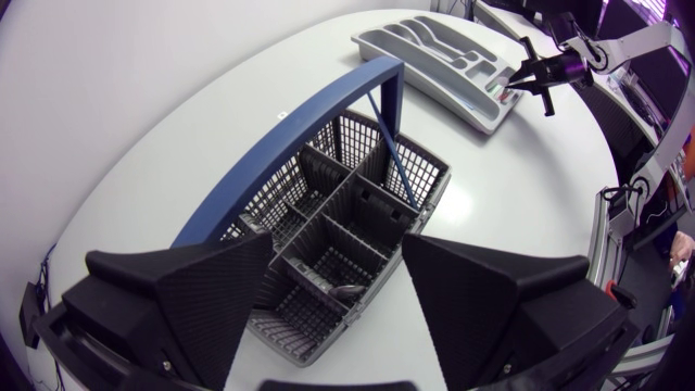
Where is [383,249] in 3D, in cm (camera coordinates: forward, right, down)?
(29.1, 5.7, 8.9)

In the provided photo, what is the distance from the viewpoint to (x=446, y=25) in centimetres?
53.2

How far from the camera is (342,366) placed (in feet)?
0.732

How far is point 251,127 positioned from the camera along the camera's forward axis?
0.429m

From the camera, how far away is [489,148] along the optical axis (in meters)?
0.372

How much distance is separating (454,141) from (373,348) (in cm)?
33.7

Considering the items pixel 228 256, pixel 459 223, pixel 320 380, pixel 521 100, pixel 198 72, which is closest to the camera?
pixel 228 256

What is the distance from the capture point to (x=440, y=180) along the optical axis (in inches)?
8.61

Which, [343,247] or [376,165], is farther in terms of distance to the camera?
[376,165]

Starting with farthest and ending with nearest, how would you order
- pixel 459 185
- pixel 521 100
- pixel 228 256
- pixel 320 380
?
pixel 521 100
pixel 459 185
pixel 320 380
pixel 228 256

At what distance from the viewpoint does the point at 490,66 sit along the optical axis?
17.87 inches

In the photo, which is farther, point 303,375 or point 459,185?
point 459,185

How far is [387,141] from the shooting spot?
0.797ft

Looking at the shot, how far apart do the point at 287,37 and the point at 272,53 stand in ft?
0.380

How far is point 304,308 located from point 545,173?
462mm

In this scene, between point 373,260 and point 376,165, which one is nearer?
point 373,260

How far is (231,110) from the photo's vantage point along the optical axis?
1.517 feet

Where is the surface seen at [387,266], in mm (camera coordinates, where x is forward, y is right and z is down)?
(175, 38, 68)

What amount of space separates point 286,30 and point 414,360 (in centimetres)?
79.5

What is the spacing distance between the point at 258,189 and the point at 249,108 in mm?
405

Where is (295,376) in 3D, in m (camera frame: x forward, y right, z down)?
(0.217, -0.049, 0.235)

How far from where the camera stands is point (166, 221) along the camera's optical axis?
33.5cm

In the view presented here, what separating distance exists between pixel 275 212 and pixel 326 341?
0.170 metres
